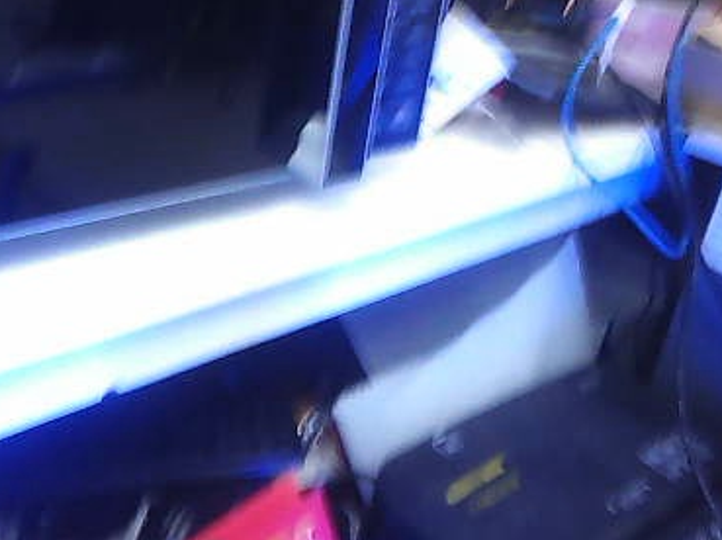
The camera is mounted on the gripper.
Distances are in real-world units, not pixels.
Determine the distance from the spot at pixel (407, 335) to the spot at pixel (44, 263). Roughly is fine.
about 0.38 metres
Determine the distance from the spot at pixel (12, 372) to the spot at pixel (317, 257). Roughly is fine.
about 0.19 metres
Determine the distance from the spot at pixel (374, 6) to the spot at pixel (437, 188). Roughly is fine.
about 0.15 metres
